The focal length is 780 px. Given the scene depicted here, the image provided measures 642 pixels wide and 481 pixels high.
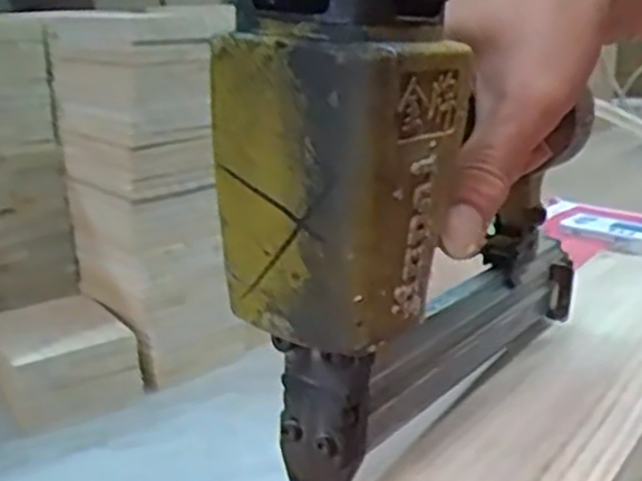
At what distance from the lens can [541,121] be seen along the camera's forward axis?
0.258 metres

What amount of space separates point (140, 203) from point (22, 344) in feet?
0.439

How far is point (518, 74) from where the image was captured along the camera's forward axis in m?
0.256

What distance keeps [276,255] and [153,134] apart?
1.225ft

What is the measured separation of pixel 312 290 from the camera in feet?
0.703

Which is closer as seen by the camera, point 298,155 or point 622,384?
point 298,155

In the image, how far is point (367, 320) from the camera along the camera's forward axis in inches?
8.43

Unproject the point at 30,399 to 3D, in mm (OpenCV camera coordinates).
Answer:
(-205, 112, 554)

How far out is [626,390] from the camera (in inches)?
13.39

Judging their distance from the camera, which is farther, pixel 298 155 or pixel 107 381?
pixel 107 381

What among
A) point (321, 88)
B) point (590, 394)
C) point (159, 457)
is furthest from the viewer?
point (159, 457)

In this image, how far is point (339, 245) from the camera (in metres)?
0.207

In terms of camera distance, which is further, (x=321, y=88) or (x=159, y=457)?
(x=159, y=457)

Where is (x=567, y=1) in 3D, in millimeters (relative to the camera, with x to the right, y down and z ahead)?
(83, -81, 263)

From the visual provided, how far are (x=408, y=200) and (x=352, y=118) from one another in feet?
0.103

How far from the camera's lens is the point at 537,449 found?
29.7 cm

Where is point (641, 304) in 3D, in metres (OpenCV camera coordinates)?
(0.179, 0.036, 0.435)

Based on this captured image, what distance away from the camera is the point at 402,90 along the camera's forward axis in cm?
19.7

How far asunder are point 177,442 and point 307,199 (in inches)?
15.03

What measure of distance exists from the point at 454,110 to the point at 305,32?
2.02 inches

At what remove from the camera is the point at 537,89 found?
0.255 metres

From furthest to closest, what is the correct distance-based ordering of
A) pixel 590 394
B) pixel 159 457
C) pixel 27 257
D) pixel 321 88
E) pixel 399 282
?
pixel 27 257
pixel 159 457
pixel 590 394
pixel 399 282
pixel 321 88

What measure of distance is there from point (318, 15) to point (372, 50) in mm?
17
